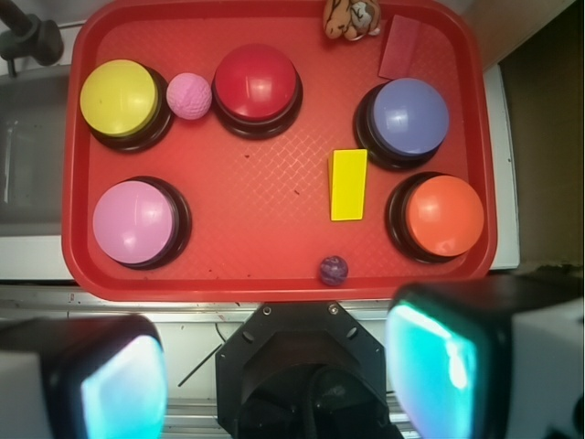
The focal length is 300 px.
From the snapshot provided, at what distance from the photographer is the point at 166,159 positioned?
28.9 centimetres

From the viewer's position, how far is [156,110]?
10.57 inches

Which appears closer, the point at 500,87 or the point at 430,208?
the point at 430,208

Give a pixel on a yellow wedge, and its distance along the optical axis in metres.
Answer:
(347,183), 0.276 metres

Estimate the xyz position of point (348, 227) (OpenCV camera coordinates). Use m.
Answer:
(0.068, 0.003, 0.289)

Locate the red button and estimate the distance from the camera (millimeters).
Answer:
[257, 84], 256 millimeters

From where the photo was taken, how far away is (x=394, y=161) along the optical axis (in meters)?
0.276

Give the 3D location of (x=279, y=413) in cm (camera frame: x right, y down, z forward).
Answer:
(0.1, 13.1, 20.3)

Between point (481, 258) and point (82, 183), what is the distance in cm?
38.6

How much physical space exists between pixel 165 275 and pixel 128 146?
12.7cm

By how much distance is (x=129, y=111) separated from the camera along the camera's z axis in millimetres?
260

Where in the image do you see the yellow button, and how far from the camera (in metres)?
(120, 100), 0.258 metres

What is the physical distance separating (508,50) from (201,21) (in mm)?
304

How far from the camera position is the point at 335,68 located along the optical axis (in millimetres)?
300

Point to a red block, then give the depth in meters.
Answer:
(399, 48), 0.294 meters

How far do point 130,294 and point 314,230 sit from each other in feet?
0.592

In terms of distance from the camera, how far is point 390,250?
0.289 m

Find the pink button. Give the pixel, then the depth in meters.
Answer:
(138, 222), 0.250 meters

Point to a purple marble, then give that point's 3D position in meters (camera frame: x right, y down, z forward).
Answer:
(334, 269), at (0.050, 0.041, 0.270)

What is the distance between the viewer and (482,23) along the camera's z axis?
276mm

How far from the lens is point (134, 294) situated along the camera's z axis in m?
0.271
